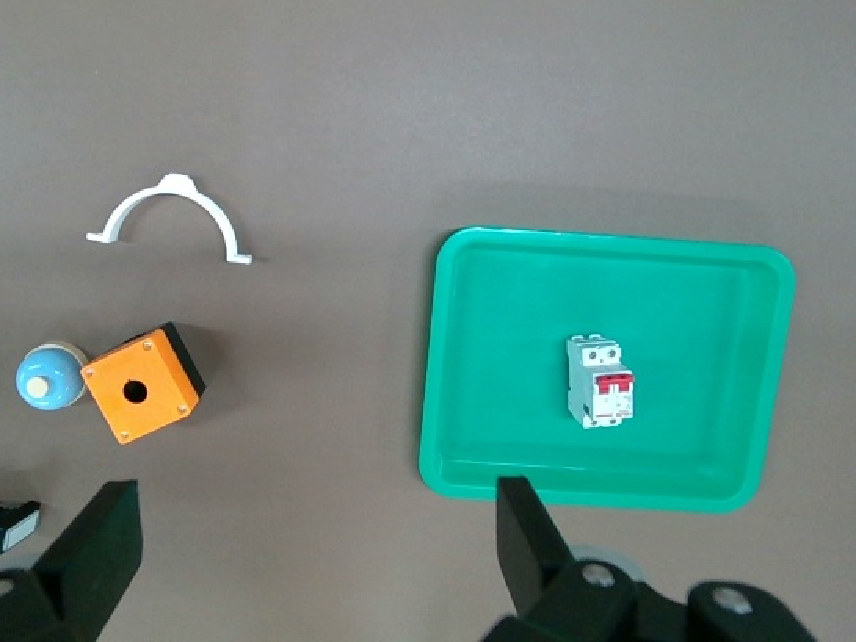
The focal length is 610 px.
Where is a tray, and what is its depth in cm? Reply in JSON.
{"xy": [696, 312], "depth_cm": 58.2}
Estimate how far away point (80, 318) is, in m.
0.584
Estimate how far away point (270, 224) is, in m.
0.571
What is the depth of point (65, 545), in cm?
11.8
